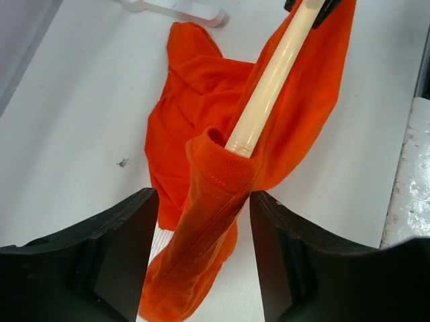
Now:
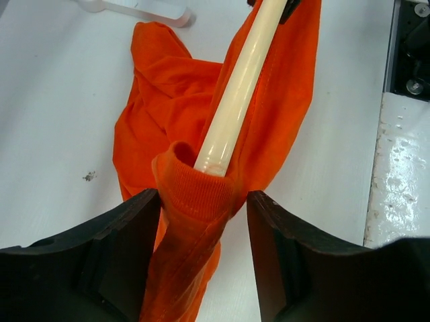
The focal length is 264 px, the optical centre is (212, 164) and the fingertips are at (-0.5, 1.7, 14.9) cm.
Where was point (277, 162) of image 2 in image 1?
[298, 155]
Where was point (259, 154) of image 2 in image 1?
[283, 147]
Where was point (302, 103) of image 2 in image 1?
[327, 104]
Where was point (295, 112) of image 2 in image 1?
[320, 111]
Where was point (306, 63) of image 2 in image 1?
[335, 66]
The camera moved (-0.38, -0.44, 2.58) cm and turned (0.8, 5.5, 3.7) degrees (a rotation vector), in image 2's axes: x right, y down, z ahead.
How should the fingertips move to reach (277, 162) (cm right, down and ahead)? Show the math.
Match in image 1: (298, 155)
Lens distortion: small
Corrected for the turn = (298, 155) rotated by (-0.8, -5.5, -3.7) degrees = (270, 154)
Disparity in y = 154 - 162 = -8 px, too small to triangulate
Depth ≈ 18.7 cm
Right of the camera = (x - centre x) * depth / focal length = (277 - 212) * 18.7 / 264 = 4.6 cm
Down from the camera = (y - centre y) * depth / focal length = (162 - 164) * 18.7 / 264 = -0.1 cm
From the fingertips = (right, down, depth) - fingertips = (4.6, -0.1, 18.7) - (-0.5, 1.7, 14.9) = (5.1, -1.8, 3.8) cm
Would closing now pinch that exact spot? no
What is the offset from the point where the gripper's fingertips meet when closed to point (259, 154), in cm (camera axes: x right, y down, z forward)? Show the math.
Match in image 1: (283, 147)
Lens distortion: too large to triangulate
Depth ≈ 17.9 cm
Right of the camera = (x - centre x) * depth / focal length = (259 - 212) * 17.9 / 264 = 3.2 cm
Down from the camera = (y - centre y) * depth / focal length = (154 - 164) * 17.9 / 264 = -0.7 cm
From the fingertips = (right, down, depth) - fingertips = (3.2, -0.7, 17.9) - (-0.5, 1.7, 14.9) = (3.7, -2.4, 3.0) cm
Would closing now pinch that exact spot? no
